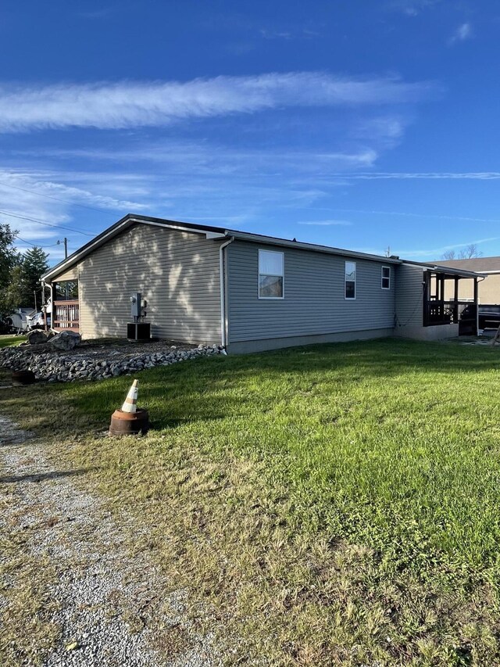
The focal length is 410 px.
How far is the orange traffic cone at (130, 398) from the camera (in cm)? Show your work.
Opposite edges: (134, 379), (131, 413)
Actual size ≈ 39.1 cm
Size in pixels = √((134 − 131)² + (413 − 379)²) = 34 px
Distance from the camera = focal length × actual size / size in pixels = 410 × 39.1 / 34 = 471.5 cm
